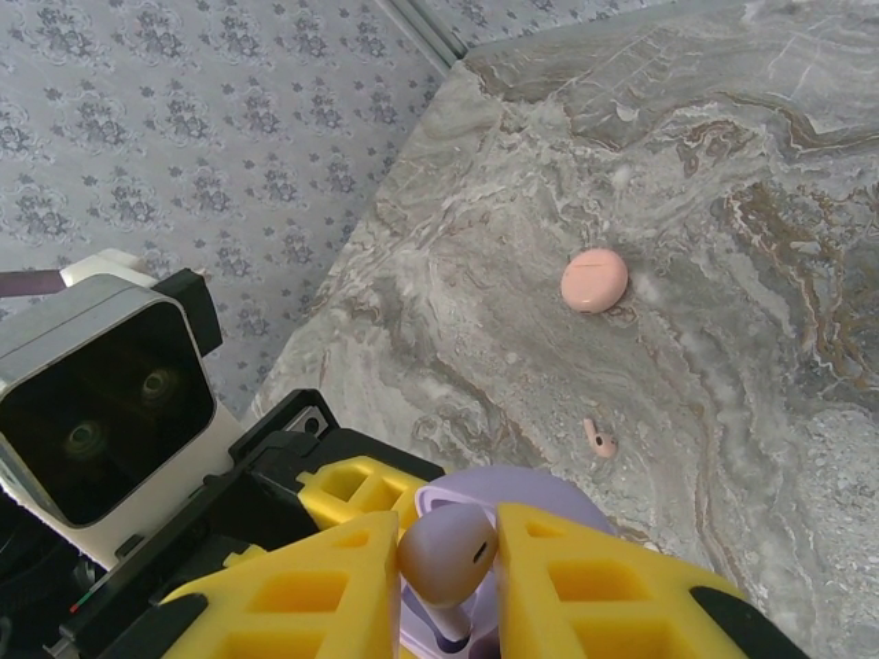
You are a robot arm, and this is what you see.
Were the wrist camera rolled upside down about its lens axis, would the lilac earbud at (442, 553) show up to the left or right of the pinkish earbud at (600, 437)? Answer: right
If the lilac earbud at (442, 553) were put where the pinkish earbud at (600, 437) is and the pinkish earbud at (600, 437) where the lilac earbud at (442, 553) is, would the pinkish earbud at (600, 437) be moving toward the camera? Answer: yes
Once the image is turned upside down by a half-turn rotation, is the lilac earbud at (442, 553) on the right or left of the pinkish earbud at (600, 437)? Answer: right
Cutting a taut straight cable from the camera to each object, which object, the pinkish earbud at (600, 437) or the lilac earbud at (442, 553), gets the longer cable? Answer: the pinkish earbud
